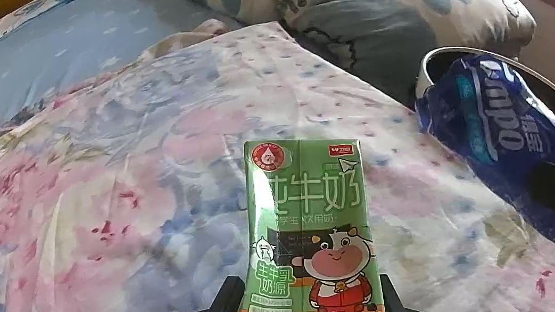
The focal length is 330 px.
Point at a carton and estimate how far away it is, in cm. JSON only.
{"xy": [312, 301], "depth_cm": 9.9}
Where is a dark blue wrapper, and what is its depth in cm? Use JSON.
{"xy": [480, 108], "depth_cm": 12.6}
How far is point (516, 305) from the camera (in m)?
0.15
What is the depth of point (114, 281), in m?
0.17
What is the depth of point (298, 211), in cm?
11.7
